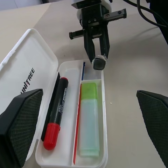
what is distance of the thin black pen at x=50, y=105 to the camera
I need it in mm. 225 mm
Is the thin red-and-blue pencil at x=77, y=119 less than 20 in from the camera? yes
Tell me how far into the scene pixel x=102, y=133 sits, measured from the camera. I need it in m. 0.188 m
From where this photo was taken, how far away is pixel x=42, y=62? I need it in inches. 9.7 in
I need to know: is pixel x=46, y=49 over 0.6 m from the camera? no
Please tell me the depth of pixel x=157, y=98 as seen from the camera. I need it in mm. 79 mm
